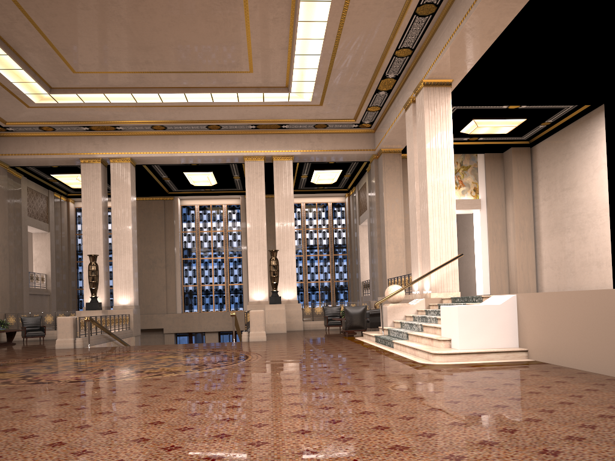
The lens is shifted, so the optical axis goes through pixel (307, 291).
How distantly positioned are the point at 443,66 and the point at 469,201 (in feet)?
26.5

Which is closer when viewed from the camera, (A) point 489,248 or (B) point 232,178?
(A) point 489,248

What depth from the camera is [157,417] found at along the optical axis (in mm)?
4458

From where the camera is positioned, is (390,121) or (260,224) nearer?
(390,121)

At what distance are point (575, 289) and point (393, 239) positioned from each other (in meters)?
6.05

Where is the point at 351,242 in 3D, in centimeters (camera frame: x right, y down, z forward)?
(218, -239, 2613)

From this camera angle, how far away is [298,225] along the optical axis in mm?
26635

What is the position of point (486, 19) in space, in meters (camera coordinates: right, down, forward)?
(3.48, -5.30, 10.32)

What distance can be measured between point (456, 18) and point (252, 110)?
26.5ft

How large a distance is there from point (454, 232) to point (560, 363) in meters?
6.57

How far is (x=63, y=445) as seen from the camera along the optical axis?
3632mm

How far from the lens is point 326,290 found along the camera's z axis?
26639 millimetres

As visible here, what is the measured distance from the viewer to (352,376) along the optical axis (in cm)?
659

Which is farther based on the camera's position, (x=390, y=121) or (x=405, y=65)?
(x=390, y=121)

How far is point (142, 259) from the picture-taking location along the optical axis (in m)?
25.4

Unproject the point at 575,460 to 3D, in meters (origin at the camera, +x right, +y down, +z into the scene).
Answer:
(1.48, 0.93, 2.92)

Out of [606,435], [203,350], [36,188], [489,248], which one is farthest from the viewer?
[36,188]

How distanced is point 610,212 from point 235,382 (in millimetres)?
13183

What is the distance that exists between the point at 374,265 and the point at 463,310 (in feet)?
39.8

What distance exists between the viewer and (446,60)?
12014mm

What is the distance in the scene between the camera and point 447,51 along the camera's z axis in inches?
457

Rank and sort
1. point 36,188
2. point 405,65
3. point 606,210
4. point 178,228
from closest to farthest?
point 405,65 → point 606,210 → point 36,188 → point 178,228

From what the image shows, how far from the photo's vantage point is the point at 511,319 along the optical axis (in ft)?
26.4
